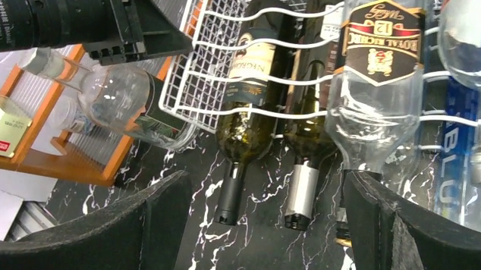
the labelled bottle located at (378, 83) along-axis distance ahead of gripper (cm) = 10.3
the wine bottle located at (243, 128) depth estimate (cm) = 39.9
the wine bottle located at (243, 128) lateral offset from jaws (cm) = left: 4.0
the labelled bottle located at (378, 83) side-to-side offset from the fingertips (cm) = right: 7.7
